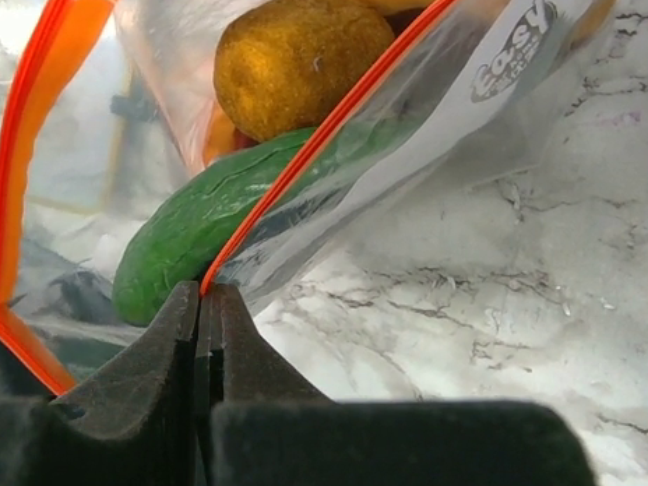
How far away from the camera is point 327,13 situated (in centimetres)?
17.3

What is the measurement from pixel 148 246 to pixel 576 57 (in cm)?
20.9

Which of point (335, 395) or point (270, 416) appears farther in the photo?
point (335, 395)

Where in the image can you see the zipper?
(365,77)

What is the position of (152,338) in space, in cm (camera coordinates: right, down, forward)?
(-3.0, 1.7, 10.2)

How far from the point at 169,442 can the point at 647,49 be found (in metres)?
0.265

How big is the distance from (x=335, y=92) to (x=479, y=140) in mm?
157

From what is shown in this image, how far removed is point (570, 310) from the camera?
0.298 meters

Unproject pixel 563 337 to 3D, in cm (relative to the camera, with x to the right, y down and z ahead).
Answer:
(10.9, 4.3, 30.1)

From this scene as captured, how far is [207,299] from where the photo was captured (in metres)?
0.131

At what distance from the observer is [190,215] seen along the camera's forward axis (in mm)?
162

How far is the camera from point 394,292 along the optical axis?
34.7 centimetres

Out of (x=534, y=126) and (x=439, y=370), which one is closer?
(x=534, y=126)

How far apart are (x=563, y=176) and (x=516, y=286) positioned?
0.186 ft

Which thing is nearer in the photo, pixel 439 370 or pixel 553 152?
pixel 553 152

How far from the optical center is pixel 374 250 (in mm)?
351

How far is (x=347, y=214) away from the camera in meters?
0.160

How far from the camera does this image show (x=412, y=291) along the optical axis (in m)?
0.341
